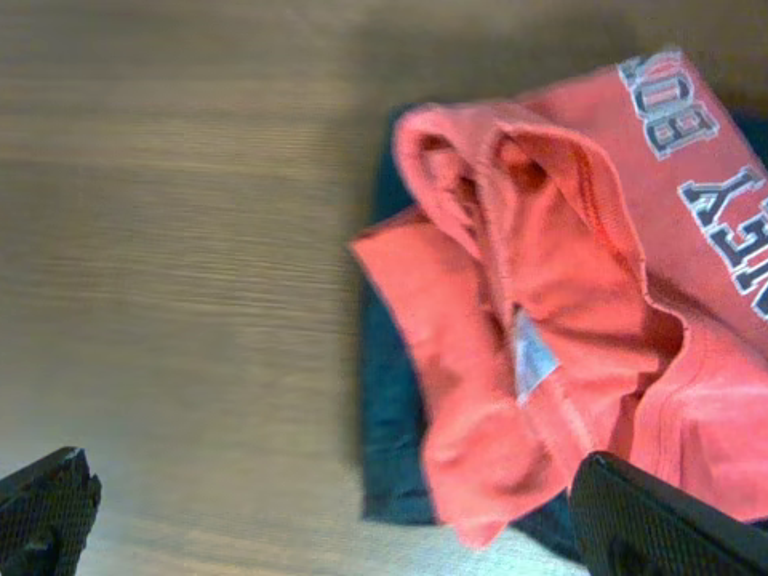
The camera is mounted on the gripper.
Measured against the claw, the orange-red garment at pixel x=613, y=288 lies right.
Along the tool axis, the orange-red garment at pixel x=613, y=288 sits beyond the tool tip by 0.15 metres.
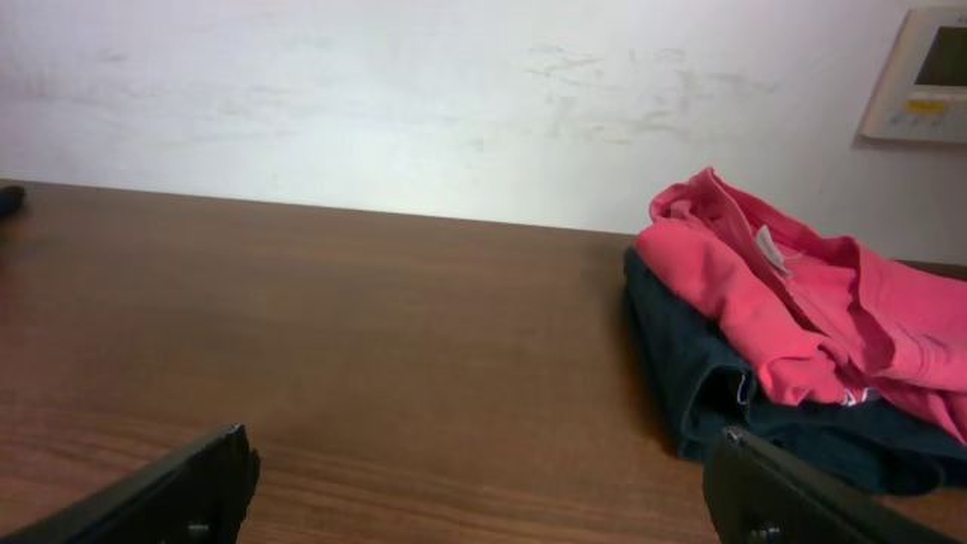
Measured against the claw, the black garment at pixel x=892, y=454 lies right.
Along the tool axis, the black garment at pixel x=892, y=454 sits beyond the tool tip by 0.15 metres.
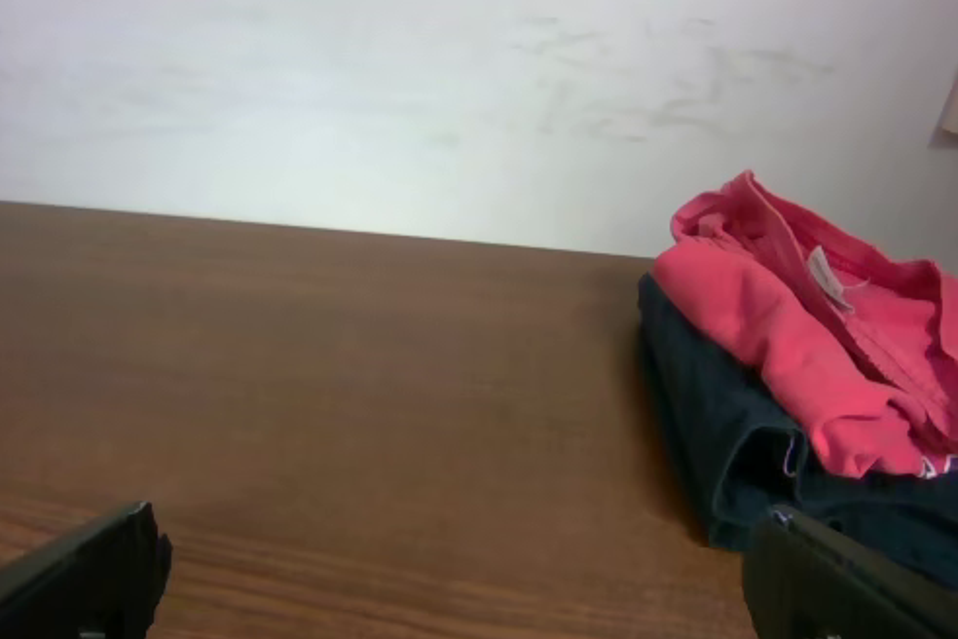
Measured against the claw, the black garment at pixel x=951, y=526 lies right.
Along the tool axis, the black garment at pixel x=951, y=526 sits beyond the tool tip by 0.16 metres.
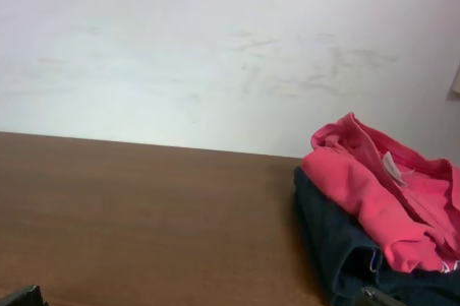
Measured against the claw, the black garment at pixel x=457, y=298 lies right.
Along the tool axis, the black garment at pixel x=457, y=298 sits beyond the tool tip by 0.16 metres.
